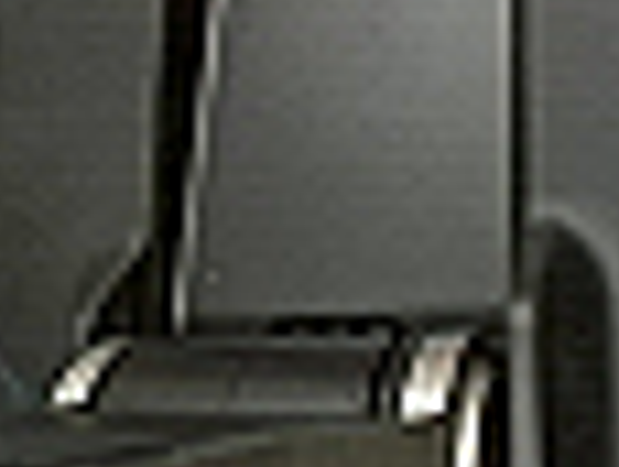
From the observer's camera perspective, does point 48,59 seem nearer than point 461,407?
No

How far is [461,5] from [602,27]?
8.8 centimetres

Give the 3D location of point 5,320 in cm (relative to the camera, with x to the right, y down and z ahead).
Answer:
(-16.5, 4.7, 52.7)

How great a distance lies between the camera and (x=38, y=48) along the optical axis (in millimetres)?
555

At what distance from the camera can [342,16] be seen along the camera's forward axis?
0.525 metres

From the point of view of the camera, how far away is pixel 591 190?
16.23 inches

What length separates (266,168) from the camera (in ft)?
1.690

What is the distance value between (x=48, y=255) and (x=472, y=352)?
0.867 ft

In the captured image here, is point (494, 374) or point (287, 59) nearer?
point (494, 374)

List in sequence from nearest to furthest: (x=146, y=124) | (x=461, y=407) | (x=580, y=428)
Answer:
(x=461, y=407) → (x=580, y=428) → (x=146, y=124)

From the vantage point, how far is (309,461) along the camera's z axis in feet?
0.886

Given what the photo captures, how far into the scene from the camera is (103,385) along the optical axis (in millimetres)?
387

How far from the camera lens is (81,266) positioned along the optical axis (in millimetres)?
513

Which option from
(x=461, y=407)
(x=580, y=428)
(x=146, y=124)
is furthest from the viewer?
(x=146, y=124)

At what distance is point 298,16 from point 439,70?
0.090 meters

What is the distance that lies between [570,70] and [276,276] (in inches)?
6.70

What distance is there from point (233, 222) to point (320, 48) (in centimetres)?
10.3

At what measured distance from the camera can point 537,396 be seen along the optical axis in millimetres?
380

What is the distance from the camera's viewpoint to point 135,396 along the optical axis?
1.228 feet

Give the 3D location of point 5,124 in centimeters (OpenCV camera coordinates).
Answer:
(-17.1, -6.1, 55.3)

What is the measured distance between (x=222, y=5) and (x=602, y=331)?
28.3 centimetres

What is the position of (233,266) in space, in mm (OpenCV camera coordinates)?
(-39, 17, 505)
